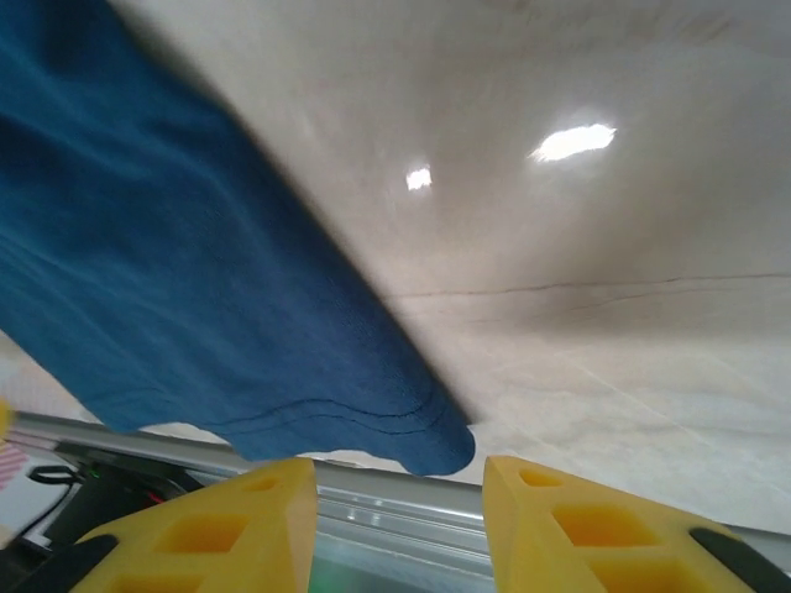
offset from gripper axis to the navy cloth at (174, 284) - left by 5.7 centimeters; up by 2.1 centimeters
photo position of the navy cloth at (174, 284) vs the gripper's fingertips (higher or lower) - higher
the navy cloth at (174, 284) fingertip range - 7.5 centimeters
